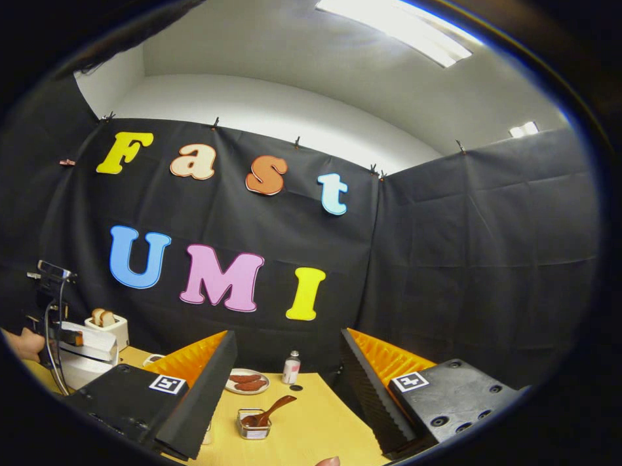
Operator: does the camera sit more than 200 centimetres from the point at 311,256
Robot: No.
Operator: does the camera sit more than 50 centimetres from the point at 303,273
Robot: Yes.
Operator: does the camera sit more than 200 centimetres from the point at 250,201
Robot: No.
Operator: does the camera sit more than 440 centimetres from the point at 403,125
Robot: No.
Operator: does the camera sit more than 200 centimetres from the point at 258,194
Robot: No.
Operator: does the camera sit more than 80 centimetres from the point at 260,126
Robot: Yes.
